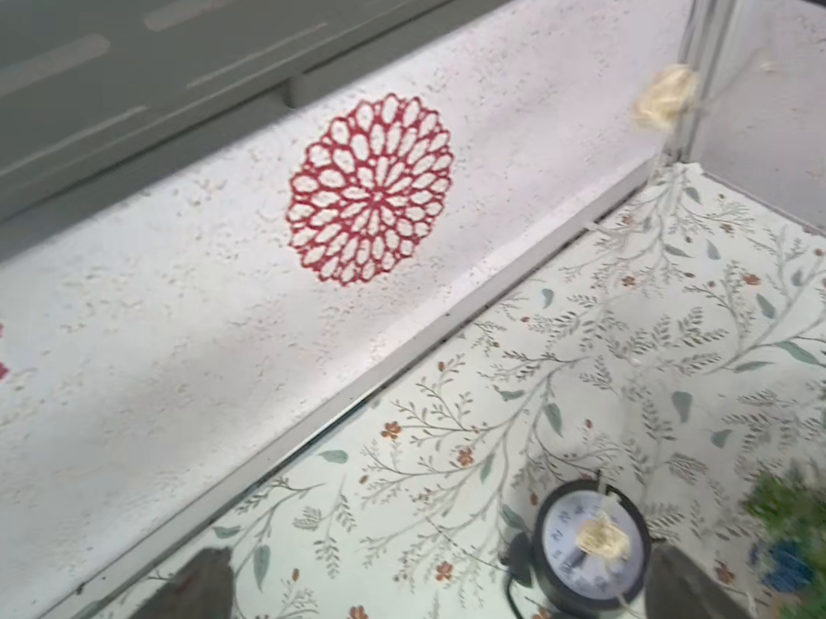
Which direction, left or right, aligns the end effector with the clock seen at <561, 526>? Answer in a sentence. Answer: The clock seen at <561, 526> lies to the gripper's right.
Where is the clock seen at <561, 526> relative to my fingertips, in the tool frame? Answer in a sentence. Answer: Measured from the fingertips in the tool frame, the clock seen at <561, 526> lies 8.4 centimeters right, 23.5 centimeters down and 20.0 centimeters forward.
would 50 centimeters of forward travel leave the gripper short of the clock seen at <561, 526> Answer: no
